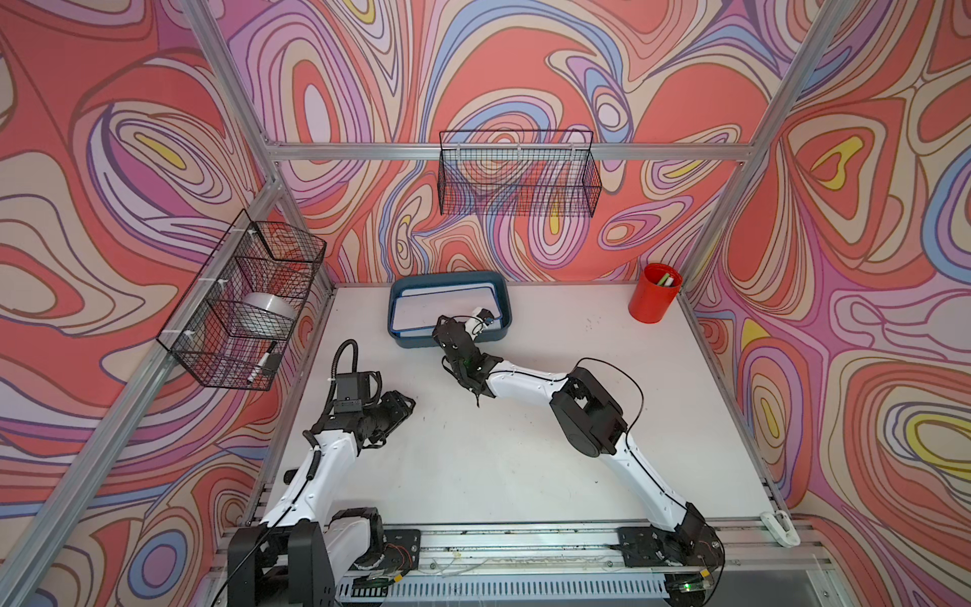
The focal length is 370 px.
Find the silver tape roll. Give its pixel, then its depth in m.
(277, 313), 0.710 m
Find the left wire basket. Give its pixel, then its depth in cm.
(236, 317), 71.6 cm
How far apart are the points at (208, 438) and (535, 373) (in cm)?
66.5
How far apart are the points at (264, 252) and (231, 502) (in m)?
0.56
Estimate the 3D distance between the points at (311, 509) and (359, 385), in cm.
27.2
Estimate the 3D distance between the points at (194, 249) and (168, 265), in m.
0.07
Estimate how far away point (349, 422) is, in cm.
60.8
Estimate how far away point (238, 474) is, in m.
0.83
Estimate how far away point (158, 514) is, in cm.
62.1
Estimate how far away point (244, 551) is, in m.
0.40
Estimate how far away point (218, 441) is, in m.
0.77
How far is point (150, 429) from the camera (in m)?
0.64
